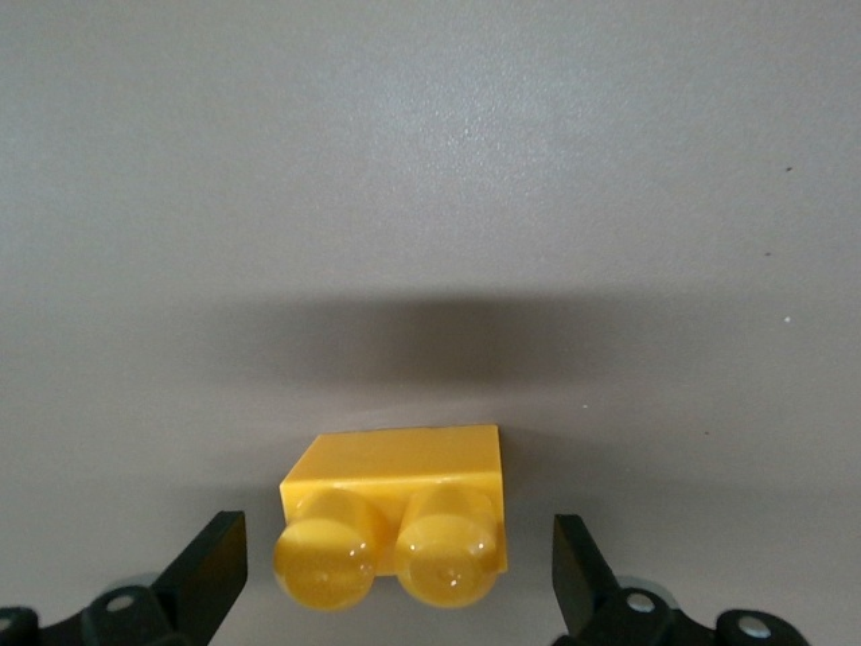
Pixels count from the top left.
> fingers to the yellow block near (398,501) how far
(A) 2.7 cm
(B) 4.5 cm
A
